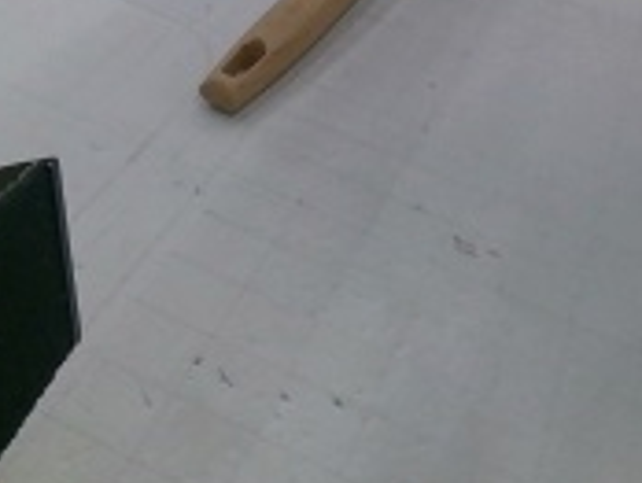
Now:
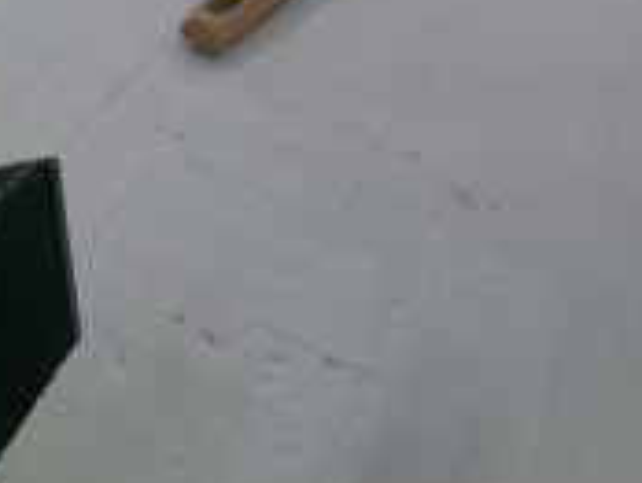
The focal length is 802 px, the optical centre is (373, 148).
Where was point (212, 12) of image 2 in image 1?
[228, 74]
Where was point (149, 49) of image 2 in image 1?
[171, 109]
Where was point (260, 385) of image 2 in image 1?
[271, 422]
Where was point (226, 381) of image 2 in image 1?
[240, 419]
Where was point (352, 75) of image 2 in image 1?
[360, 130]
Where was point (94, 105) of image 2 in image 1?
[120, 161]
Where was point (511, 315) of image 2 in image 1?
[507, 356]
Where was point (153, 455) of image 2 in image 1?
out of view
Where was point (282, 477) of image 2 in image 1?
out of view
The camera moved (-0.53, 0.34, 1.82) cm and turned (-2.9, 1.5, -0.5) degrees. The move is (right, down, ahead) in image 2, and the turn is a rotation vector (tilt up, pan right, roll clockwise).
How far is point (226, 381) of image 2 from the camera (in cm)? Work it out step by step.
Match in image 1: (240, 419)
Lens distortion: small
Corrected for the turn = (240, 419) rotated by (2.9, -1.5, 0.5) degrees = (218, 374)
Shift in x = 218 - 226 = -8 px, too small to triangulate
Depth ~ 19.3 cm
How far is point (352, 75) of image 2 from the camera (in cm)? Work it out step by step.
Match in image 1: (360, 130)
Lens distortion: small
Corrected for the turn = (360, 130) rotated by (2.9, -1.5, 0.5) degrees = (339, 89)
Shift in y = 89 - 75 = 14 px
Pixels from centre = 89 - 148 = -59 px
Depth = (focal length * move down - pixels from centre * move ahead) / shift = (802 * 0.34 - (-59) * 1.82) / 14 = (272.68 - (-107.38)) / 14 = 380.06 / 14 = 27.1 cm
